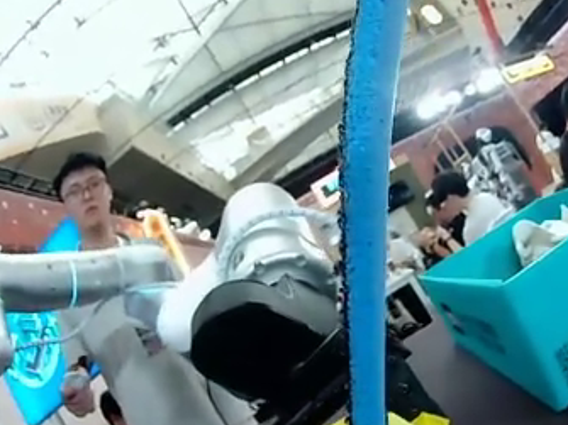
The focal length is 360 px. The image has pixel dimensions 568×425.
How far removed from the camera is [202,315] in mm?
192

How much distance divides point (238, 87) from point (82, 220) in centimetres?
593.9

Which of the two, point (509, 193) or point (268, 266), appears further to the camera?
point (509, 193)

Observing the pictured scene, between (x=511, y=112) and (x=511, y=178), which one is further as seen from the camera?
(x=511, y=112)

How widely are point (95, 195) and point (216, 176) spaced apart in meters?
6.61

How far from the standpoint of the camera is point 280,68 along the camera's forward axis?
6443 mm

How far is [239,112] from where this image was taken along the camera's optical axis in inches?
270.43

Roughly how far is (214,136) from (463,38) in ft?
16.84

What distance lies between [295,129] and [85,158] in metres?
6.46

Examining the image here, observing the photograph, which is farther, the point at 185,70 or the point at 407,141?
the point at 407,141

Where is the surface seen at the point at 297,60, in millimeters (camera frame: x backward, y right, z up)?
(-6421, 110, 2923)

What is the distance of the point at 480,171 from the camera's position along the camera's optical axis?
4.32 metres

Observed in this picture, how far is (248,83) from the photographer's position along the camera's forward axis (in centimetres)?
644.2

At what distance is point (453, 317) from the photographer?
1.503 feet

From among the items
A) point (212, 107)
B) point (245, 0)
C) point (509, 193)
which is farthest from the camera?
point (212, 107)

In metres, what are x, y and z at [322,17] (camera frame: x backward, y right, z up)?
(-5.999, 0.486, 3.690)

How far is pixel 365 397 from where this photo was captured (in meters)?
0.06

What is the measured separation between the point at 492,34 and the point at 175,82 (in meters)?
5.66

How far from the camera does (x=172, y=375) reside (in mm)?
873

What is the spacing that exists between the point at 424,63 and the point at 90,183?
674.2cm

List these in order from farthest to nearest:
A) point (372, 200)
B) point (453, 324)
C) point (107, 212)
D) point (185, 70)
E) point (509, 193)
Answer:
point (185, 70) > point (509, 193) > point (107, 212) > point (453, 324) > point (372, 200)

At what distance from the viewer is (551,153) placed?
4.06 metres

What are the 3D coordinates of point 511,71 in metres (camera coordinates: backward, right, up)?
(-5.123, 3.775, 2.763)
